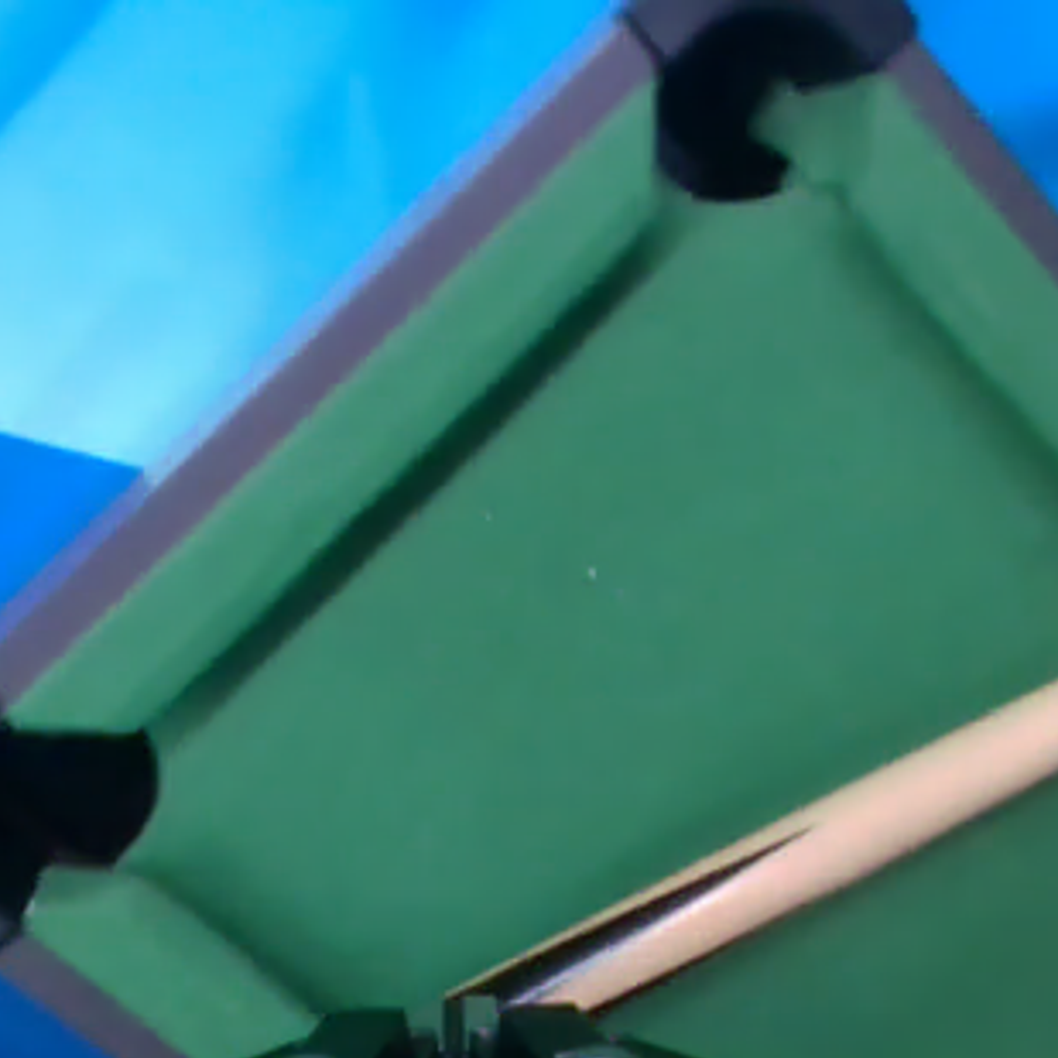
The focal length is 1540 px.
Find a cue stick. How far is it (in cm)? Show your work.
Pixel: (833, 840)
Endpoints: (1008, 706), (1045, 780)
Size in pixels = sqrt((1045 - 1008)^2 + (780 - 706)^2) = 83 px
Actual size: about 1.5 cm
Depth = focal length * actual size / size in pixels = 1540 * 1.5 / 83 = 27.8 cm
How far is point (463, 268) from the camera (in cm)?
26.2
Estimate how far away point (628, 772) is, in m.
0.306
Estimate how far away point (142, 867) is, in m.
0.293
